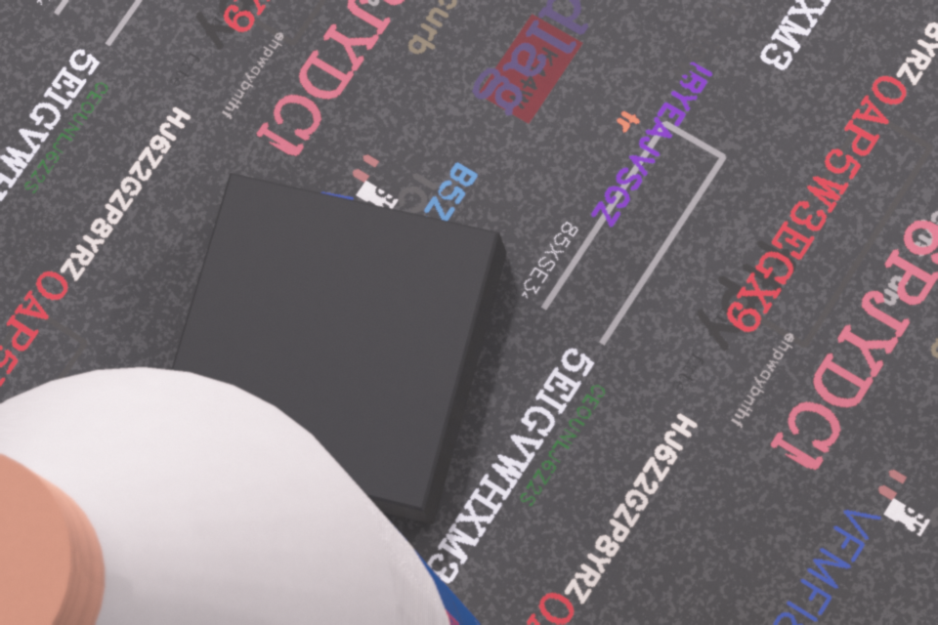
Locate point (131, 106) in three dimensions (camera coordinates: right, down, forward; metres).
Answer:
(-0.093, -0.057, 0.638)

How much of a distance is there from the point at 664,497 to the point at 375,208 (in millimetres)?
105

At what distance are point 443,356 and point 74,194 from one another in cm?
11.9

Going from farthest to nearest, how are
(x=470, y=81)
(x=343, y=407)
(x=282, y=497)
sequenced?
1. (x=470, y=81)
2. (x=343, y=407)
3. (x=282, y=497)

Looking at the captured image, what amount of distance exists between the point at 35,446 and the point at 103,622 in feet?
0.128

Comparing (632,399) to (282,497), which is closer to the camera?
(282,497)

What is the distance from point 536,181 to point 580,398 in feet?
0.200

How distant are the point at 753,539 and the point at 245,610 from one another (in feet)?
0.916

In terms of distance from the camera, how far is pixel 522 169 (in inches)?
24.39

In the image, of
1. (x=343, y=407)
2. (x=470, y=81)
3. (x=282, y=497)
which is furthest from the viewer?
(x=470, y=81)

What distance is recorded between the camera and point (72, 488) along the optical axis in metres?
0.314

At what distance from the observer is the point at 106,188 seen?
0.632 meters

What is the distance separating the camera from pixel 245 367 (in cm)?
59.3

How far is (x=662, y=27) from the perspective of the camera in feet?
2.051

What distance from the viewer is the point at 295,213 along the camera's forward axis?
1.974ft

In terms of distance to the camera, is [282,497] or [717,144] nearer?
[282,497]

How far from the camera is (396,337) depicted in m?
0.590

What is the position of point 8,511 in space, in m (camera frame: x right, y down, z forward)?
(-0.057, 0.025, 0.287)

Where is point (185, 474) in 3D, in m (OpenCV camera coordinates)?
(-0.041, 0.023, 0.334)

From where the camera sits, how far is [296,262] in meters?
0.598

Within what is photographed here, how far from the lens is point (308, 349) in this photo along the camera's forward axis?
0.592 metres

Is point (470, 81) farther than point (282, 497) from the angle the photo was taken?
Yes
